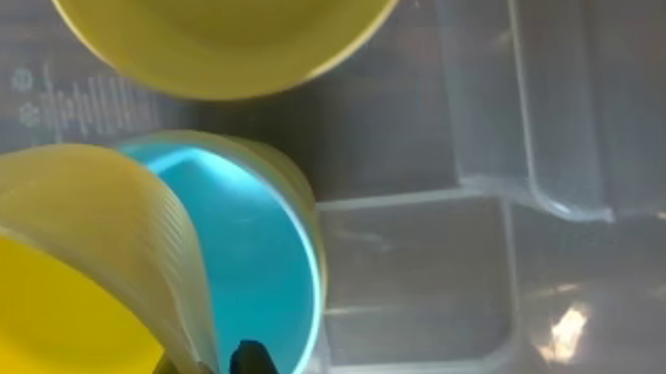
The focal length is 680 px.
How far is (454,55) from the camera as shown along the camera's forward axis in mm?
260

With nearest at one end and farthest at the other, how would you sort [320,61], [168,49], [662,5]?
[320,61] → [168,49] → [662,5]

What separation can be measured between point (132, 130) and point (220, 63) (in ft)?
0.208

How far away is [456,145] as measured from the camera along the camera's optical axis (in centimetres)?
26.5

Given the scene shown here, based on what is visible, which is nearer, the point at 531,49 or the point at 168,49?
the point at 168,49

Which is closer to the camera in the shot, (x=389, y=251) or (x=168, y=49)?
(x=168, y=49)

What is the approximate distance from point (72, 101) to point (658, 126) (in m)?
0.220

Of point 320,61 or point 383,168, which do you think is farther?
point 383,168

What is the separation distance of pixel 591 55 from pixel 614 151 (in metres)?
0.036

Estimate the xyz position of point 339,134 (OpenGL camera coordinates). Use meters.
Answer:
(0.002, 0.020, -0.266)

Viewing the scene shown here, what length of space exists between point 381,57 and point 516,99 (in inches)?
2.02

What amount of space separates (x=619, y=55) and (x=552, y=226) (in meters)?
0.065

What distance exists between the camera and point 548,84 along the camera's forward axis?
0.262 metres

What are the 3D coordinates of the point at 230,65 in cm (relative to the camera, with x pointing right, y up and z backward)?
(-3.4, 4.0, -22.1)

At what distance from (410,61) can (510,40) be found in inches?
1.42

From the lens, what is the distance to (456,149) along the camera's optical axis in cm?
26.5

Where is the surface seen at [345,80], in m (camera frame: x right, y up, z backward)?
(0.004, 0.041, -0.262)

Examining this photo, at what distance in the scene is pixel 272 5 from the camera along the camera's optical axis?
241 mm

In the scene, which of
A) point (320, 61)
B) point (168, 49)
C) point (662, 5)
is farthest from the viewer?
point (662, 5)

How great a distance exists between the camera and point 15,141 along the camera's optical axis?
26.8 cm

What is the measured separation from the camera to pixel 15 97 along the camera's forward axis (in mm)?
265

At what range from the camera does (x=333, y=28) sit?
8.74 inches

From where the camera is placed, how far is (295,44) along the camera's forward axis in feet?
0.758
